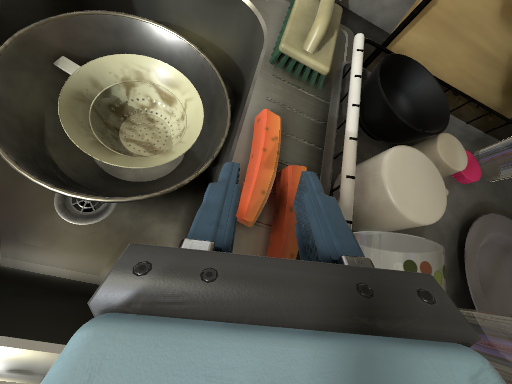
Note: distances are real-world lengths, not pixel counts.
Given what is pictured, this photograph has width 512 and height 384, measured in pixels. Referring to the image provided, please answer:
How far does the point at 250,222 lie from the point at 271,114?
117mm

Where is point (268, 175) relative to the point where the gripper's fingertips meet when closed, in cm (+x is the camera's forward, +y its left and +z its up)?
(5.8, -0.4, 1.1)

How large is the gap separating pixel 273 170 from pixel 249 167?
0.088 feet

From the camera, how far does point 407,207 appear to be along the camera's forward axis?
18.8 cm

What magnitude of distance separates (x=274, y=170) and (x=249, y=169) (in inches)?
1.03

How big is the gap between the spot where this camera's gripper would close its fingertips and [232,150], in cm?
9.9

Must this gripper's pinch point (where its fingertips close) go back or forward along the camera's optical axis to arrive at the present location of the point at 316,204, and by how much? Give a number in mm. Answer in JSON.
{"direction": "back", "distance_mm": 39}

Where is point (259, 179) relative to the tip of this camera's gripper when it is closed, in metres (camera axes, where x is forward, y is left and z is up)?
(0.054, 0.005, 0.007)

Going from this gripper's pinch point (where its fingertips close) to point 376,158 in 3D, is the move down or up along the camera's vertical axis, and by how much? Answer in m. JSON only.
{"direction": "up", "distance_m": 0.027}

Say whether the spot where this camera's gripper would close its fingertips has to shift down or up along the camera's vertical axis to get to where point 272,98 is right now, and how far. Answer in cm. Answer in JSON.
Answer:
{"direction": "up", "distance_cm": 11.0}

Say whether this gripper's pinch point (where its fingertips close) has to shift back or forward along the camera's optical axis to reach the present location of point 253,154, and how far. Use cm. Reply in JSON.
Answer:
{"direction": "forward", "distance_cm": 7.6}

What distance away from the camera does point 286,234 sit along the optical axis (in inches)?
7.87

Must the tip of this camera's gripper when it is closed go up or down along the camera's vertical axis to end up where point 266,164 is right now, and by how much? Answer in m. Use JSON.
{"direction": "up", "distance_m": 0.022}

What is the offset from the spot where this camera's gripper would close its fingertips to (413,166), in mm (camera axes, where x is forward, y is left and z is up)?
(52, -139, 19)

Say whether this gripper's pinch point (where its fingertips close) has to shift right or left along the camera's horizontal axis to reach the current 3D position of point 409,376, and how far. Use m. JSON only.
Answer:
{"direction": "right", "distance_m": 0.023}

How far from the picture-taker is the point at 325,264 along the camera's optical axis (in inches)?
2.66

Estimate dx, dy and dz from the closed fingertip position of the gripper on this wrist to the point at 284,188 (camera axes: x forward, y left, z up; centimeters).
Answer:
(6.8, -2.0, -0.2)

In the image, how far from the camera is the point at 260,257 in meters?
0.067

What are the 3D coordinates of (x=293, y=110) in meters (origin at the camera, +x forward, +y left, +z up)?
(0.276, -0.047, 0.102)

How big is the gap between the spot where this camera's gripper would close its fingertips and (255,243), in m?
0.082
